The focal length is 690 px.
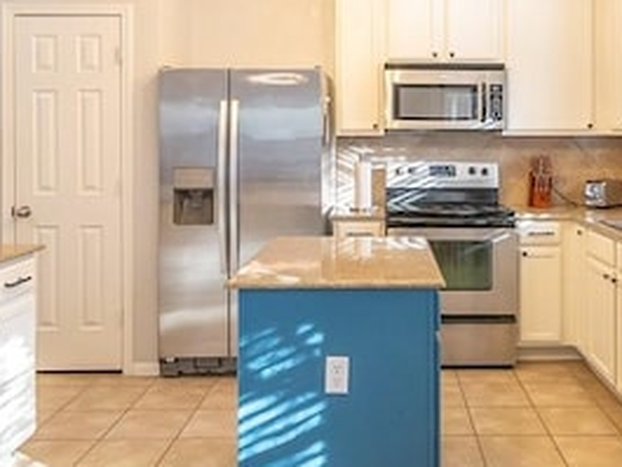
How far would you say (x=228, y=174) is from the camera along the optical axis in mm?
4030

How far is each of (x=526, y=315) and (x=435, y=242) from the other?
73 centimetres

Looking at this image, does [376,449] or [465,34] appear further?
[465,34]

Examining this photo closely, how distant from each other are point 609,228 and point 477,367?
1.22 metres

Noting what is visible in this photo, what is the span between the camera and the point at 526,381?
395 cm

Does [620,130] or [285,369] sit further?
[620,130]

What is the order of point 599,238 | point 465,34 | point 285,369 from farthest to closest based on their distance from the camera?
point 465,34, point 599,238, point 285,369

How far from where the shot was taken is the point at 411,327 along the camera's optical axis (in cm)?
227

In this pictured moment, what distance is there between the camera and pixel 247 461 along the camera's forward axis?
2.35 m

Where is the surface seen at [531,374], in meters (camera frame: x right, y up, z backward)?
(1.30, -0.81, -4.06)

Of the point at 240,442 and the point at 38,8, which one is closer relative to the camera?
the point at 240,442

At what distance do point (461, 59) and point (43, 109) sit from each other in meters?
2.52

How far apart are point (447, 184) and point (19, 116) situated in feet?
8.62

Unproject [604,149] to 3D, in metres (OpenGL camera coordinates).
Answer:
(2.02, 0.58, -4.51)

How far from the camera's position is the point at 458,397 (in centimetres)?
374

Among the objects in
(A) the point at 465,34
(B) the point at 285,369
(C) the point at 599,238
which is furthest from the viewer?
(A) the point at 465,34

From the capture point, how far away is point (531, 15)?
4200 mm

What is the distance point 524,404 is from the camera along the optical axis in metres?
3.61

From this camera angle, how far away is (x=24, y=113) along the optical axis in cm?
416

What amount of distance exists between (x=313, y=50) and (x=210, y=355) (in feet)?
6.76

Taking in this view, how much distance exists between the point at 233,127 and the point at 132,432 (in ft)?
5.40

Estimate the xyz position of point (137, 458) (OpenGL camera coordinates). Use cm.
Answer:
(-71, -93, -320)

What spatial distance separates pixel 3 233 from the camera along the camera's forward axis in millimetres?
4246
